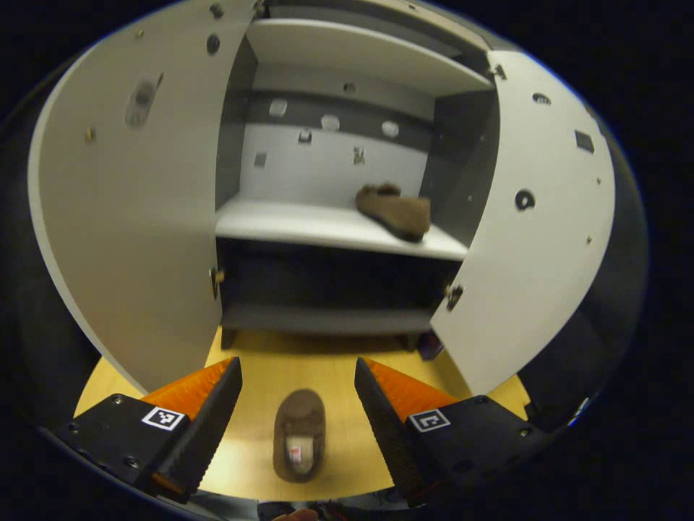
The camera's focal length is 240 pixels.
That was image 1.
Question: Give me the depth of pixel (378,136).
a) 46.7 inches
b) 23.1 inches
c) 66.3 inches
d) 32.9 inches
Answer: b) 23.1 inches

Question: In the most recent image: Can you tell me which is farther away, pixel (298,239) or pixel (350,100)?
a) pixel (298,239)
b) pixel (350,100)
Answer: b) pixel (350,100)

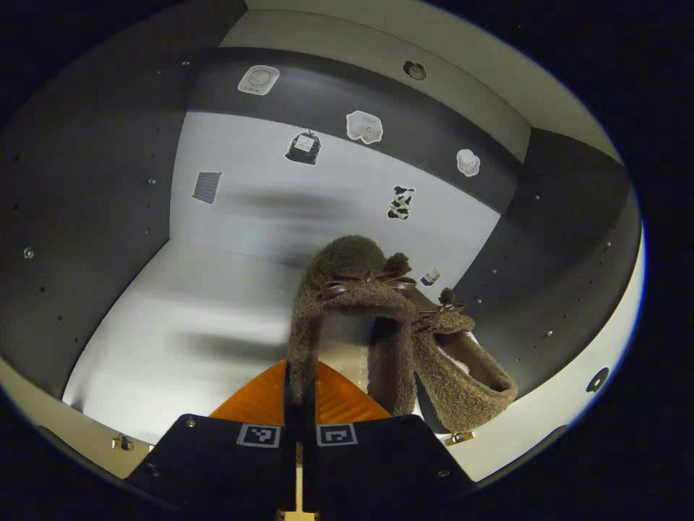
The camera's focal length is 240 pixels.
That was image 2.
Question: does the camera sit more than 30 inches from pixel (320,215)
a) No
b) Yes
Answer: a) No

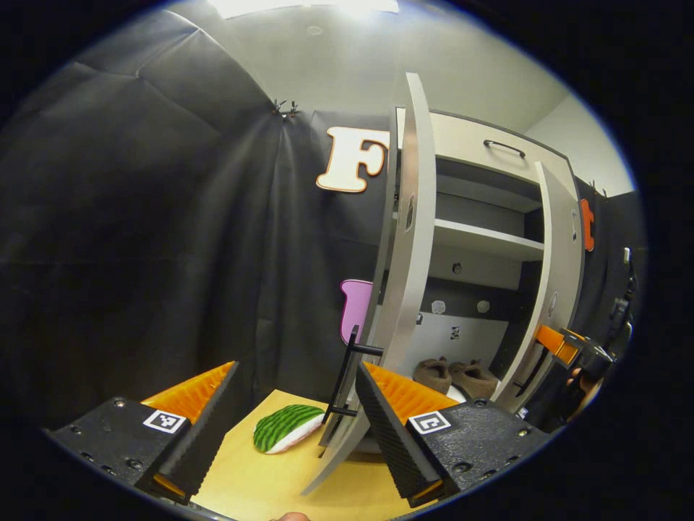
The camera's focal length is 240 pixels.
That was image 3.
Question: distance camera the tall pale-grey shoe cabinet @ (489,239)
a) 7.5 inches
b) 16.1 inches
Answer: b) 16.1 inches

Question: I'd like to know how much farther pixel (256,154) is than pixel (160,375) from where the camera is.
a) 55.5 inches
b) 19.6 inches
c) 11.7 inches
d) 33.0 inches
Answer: c) 11.7 inches

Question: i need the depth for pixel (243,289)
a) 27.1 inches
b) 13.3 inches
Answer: a) 27.1 inches

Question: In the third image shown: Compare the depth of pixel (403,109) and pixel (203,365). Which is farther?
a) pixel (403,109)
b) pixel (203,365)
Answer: b) pixel (203,365)

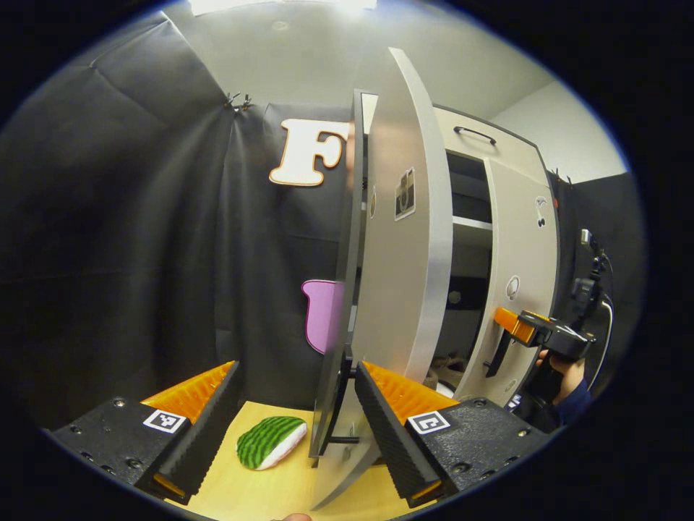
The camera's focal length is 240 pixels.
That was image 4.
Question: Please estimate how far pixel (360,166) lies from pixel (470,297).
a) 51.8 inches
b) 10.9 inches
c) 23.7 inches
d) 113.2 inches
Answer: c) 23.7 inches

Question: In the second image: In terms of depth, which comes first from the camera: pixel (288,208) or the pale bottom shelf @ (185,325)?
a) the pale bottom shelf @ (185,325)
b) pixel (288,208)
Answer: a) the pale bottom shelf @ (185,325)

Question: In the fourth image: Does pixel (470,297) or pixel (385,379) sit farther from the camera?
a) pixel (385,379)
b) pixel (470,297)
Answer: b) pixel (470,297)

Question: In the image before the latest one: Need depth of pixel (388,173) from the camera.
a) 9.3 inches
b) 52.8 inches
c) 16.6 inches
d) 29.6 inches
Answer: c) 16.6 inches

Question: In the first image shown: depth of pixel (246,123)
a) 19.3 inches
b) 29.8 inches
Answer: a) 19.3 inches

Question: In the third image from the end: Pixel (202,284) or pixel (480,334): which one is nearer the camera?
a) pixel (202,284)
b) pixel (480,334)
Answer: a) pixel (202,284)

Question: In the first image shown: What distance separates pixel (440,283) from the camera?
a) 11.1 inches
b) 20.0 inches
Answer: b) 20.0 inches

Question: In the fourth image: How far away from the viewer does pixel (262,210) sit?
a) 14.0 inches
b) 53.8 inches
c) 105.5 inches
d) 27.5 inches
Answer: d) 27.5 inches

